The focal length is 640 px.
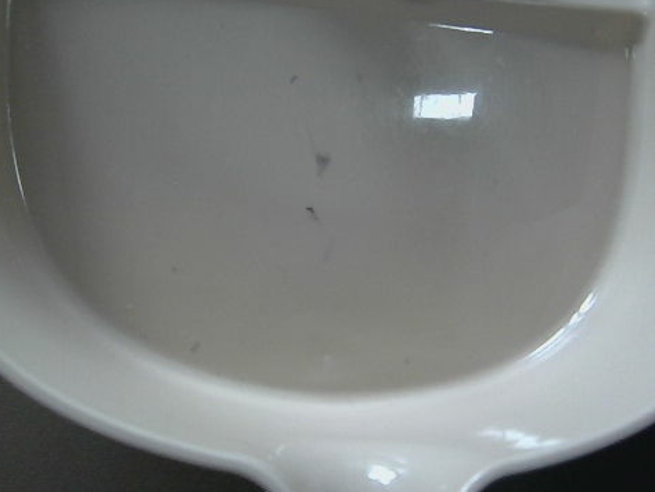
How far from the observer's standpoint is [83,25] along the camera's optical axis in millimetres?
206

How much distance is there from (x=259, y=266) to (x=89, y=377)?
6.0 cm

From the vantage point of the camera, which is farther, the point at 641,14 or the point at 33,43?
the point at 641,14

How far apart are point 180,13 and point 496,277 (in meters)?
0.136

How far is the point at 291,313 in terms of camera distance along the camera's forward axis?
20.2 centimetres

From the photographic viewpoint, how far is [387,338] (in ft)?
0.674

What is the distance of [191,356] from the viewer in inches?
7.71

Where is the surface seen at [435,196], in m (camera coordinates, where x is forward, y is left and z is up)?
(0.216, -0.036, 0.017)

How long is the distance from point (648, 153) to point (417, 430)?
0.129 meters

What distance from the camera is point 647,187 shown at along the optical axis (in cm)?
22.3

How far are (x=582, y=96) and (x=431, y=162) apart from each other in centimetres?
6.2

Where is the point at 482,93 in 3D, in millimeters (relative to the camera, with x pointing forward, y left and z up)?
(223, -54, 53)

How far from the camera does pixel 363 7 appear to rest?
219 millimetres

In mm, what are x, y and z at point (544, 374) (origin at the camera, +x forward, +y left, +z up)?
(202, -67, -40)

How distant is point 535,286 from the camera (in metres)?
0.216

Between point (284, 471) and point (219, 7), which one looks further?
point (219, 7)

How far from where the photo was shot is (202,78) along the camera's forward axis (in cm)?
20.9

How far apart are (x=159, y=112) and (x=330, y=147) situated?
5.6 cm

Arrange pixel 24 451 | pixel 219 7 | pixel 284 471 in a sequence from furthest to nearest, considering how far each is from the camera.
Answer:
pixel 219 7 → pixel 24 451 → pixel 284 471

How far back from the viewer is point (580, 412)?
0.596 feet

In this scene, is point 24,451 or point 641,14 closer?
point 24,451

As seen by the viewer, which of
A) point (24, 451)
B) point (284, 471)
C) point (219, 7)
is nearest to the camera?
point (284, 471)
